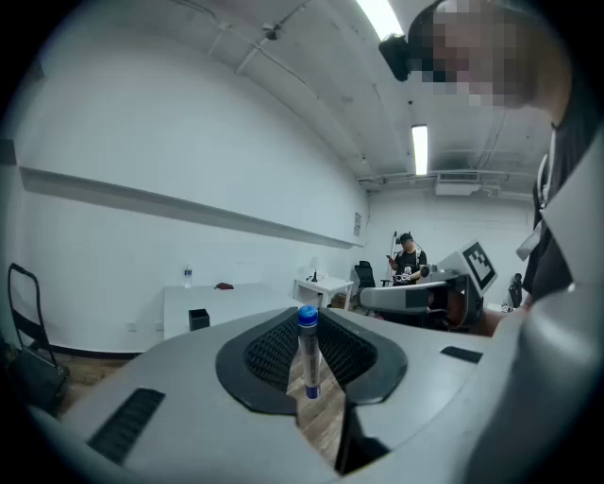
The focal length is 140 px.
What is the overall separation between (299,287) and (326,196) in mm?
1408

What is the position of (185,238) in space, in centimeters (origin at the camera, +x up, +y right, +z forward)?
(1.4, -93.5, 94.2)

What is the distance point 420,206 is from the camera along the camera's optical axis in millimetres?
2765

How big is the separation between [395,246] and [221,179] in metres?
3.571

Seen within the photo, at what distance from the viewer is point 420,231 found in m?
2.742

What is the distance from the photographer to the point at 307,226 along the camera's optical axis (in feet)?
5.946

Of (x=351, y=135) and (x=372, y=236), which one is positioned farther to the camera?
(x=372, y=236)

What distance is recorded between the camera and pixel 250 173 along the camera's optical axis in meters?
1.170

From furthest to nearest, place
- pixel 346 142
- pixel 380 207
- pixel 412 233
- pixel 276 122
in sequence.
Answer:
pixel 380 207, pixel 412 233, pixel 346 142, pixel 276 122

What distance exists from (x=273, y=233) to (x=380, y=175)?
2507 mm

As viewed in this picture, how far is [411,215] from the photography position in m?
2.887

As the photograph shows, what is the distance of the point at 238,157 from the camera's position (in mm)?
1061

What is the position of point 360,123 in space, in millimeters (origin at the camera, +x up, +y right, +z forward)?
(1691, 817, 1634)

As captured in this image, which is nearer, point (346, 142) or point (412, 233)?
point (346, 142)

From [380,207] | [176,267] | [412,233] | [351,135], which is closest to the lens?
[176,267]

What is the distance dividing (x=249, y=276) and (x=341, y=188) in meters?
2.068

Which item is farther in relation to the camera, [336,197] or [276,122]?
[336,197]

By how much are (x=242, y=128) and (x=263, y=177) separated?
1.661 ft

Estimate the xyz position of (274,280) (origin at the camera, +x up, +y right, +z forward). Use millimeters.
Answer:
(-479, -351, 1658)

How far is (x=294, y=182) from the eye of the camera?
158.7 cm

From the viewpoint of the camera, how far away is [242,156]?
1.086 meters

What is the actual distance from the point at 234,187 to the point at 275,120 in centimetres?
92.9

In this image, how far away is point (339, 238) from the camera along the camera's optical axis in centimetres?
248.6
